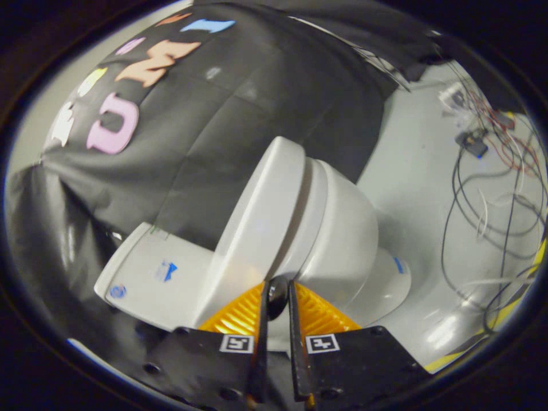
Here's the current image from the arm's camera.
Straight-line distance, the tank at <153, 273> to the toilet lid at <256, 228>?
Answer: ~17.4 in
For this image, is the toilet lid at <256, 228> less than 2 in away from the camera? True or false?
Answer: false
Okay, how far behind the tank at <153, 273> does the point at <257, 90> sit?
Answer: ~7.3 in
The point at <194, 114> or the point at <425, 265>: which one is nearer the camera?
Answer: the point at <425, 265>
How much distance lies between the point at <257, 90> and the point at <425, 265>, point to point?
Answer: ~33.7 in
